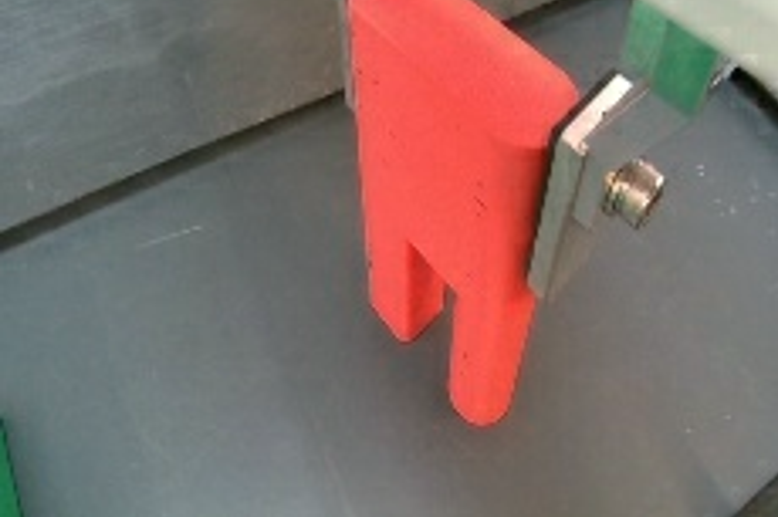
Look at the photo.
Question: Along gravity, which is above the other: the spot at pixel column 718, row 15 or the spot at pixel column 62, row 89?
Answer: It's the spot at pixel column 718, row 15.

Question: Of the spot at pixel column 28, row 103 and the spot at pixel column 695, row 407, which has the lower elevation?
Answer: It's the spot at pixel column 695, row 407.

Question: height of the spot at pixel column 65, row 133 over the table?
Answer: Its height is 24 mm.

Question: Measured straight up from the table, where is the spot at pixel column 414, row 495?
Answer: It's 0 mm up.

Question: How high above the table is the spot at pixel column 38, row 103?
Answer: It's 32 mm up.

